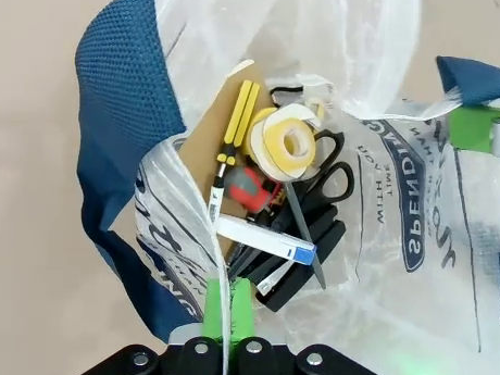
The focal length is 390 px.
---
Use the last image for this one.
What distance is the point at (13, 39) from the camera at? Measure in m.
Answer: The depth of the point at (13, 39) is 0.30 m.
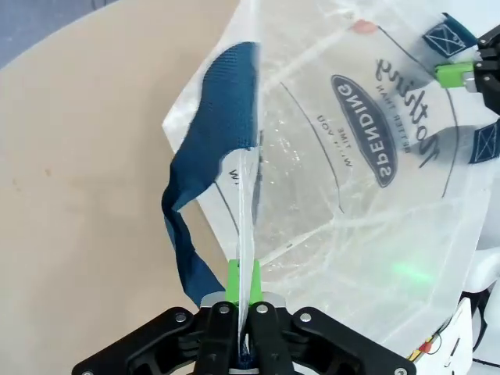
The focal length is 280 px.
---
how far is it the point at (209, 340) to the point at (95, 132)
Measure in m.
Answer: The distance from the point at (209, 340) to the point at (95, 132) is 0.34 m.
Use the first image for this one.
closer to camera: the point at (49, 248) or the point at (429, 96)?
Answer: Between the point at (429, 96) and the point at (49, 248), the nearer to the camera turns out to be the point at (49, 248).
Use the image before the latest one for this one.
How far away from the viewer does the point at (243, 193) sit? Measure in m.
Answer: Relative to the camera, the point at (243, 193) sits at a depth of 0.34 m.
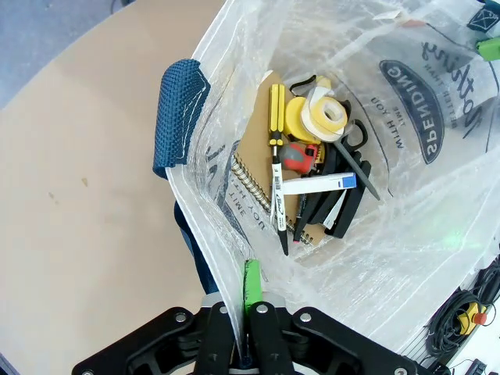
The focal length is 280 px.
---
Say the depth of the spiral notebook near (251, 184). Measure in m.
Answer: The z-distance from the camera to the spiral notebook near (251, 184) is 0.36 m.
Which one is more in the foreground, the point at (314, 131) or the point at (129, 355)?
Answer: Of the two, the point at (314, 131) and the point at (129, 355), the one nearest the camera is the point at (129, 355).
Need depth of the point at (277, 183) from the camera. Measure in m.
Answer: The camera sees the point at (277, 183) at a depth of 0.35 m.
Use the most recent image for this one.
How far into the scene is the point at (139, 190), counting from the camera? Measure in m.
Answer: The z-distance from the camera to the point at (139, 190) is 0.35 m.
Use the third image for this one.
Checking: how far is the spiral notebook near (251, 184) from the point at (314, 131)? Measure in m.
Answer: Straight-line distance, the spiral notebook near (251, 184) to the point at (314, 131): 0.10 m.
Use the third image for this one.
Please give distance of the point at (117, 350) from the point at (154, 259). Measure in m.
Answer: A straight line from the point at (117, 350) to the point at (154, 259) would be 0.30 m long.
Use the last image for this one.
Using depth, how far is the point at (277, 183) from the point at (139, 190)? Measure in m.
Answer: The point at (277, 183) and the point at (139, 190) sit about 0.18 m from each other.
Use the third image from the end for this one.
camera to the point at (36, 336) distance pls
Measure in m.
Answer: The distance between the lens and the point at (36, 336) is 0.34 m.
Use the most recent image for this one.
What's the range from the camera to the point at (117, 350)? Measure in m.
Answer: The point at (117, 350) has a depth from the camera of 0.08 m.
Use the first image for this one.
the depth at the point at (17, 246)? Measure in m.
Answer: Along the camera's viewing axis, the point at (17, 246) is 0.33 m out.
